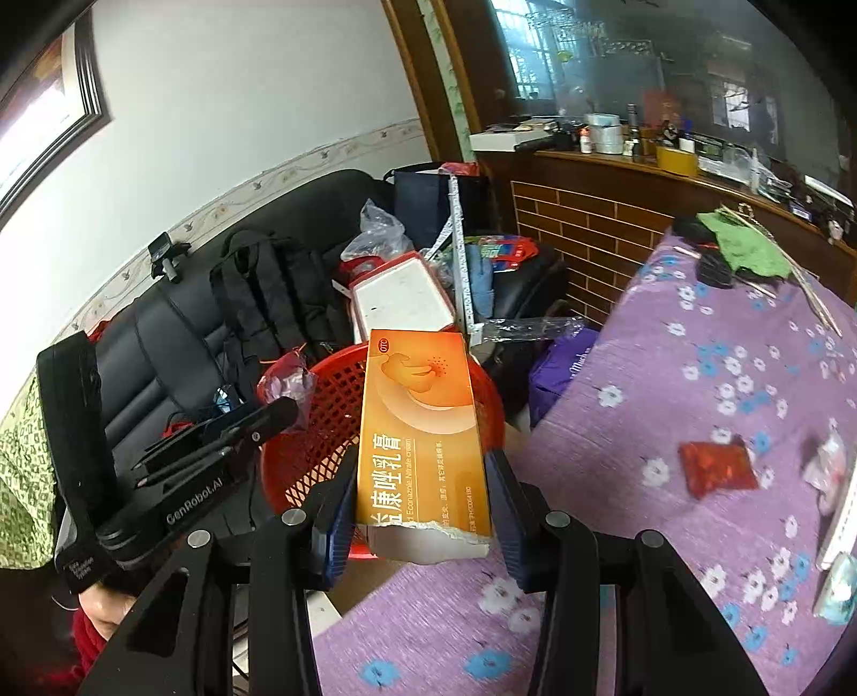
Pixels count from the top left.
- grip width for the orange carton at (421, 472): 4.4 cm
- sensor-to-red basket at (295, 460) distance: 28.8 cm
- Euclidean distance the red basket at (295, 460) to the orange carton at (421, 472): 22.3 cm
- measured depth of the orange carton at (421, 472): 10.8 cm
